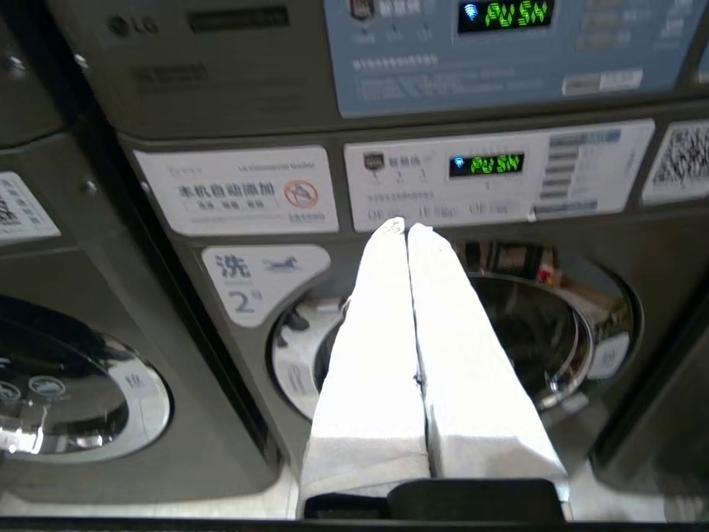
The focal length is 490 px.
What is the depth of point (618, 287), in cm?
60.8
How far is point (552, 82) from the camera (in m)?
0.397
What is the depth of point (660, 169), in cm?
47.2
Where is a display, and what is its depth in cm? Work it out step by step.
Pixel: (484, 165)
Endpoints: (449, 167), (523, 163)
Size in pixels = √((523 − 449)² + (167 − 163)²) = 74 px
Real size ≈ 6.9 cm
Distance from the camera = focal length × real size / size in pixels = 490 × 6.9 / 74 = 45.7 cm
